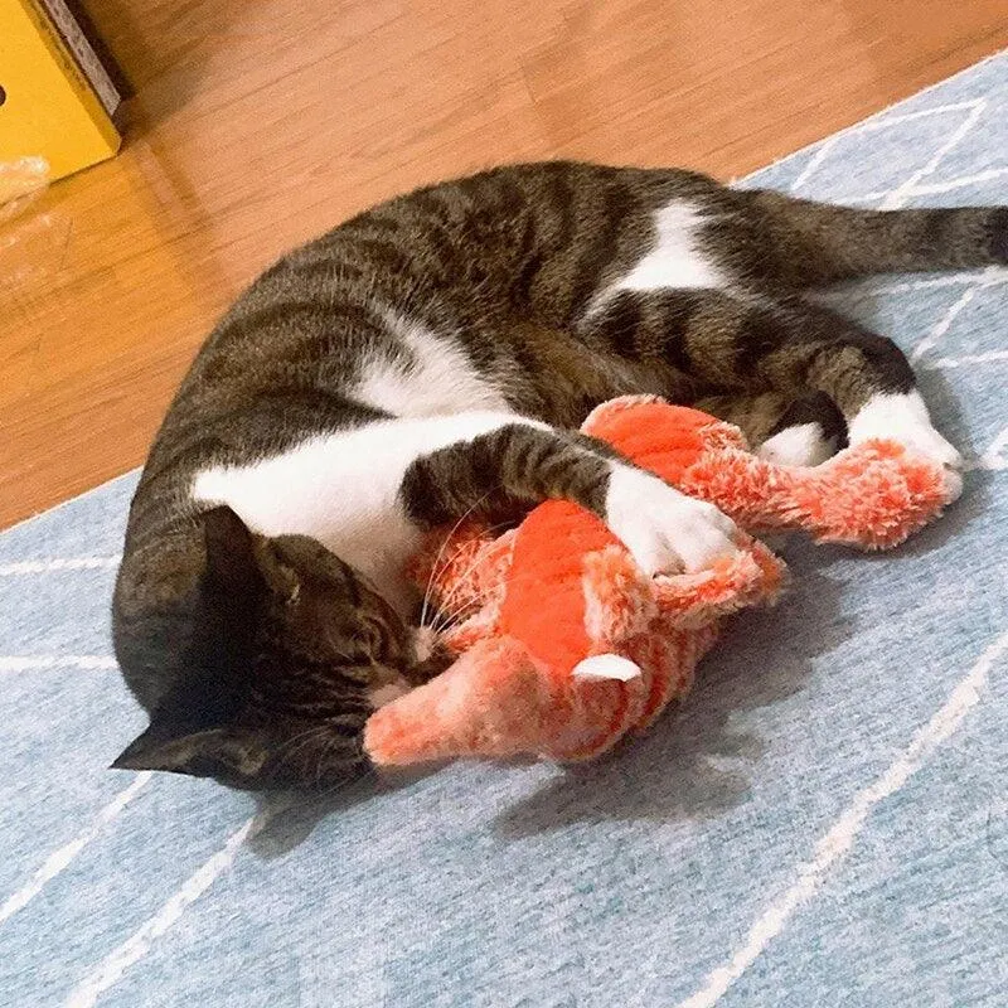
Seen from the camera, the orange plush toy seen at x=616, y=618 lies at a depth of 77.6 cm.
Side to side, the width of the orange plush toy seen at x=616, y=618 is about 13.4 cm.
